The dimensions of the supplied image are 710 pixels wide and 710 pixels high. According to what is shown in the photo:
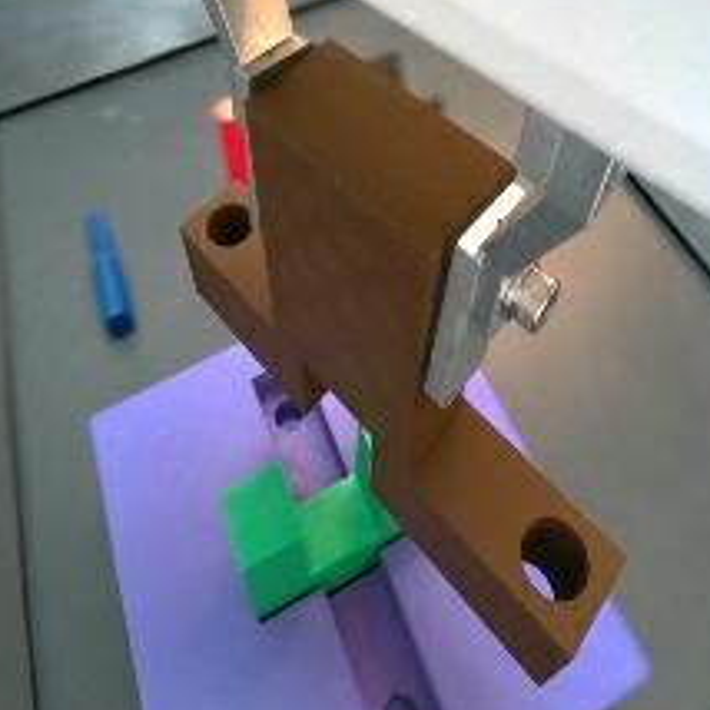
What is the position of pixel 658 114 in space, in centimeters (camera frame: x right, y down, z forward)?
(3.6, -2.1, 6.4)

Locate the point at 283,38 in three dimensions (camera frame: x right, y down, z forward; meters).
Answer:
(-0.021, -0.069, 0.152)

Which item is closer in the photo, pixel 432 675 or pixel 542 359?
pixel 432 675

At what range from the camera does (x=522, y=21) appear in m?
0.07

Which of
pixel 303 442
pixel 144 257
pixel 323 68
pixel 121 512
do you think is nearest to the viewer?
pixel 323 68

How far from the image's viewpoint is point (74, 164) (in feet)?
1.62

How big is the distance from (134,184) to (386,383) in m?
0.41

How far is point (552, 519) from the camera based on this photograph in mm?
170

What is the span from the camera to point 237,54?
143 mm

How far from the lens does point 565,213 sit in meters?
0.10

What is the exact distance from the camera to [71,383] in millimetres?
384

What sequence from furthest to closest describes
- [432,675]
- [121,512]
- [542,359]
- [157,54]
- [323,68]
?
[157,54] → [542,359] → [121,512] → [432,675] → [323,68]

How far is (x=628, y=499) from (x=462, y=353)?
27.2cm

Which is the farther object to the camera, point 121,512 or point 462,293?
point 121,512

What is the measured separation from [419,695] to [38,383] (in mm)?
323

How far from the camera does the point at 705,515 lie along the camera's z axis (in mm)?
346

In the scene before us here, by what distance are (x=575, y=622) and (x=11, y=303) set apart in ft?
1.47

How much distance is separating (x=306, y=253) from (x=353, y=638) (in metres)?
0.18

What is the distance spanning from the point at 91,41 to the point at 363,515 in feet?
1.63

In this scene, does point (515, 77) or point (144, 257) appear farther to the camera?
point (144, 257)

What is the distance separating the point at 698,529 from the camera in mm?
342

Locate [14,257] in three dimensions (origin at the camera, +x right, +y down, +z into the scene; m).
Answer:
(-0.299, -0.065, 0.440)

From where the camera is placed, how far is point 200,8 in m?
0.57
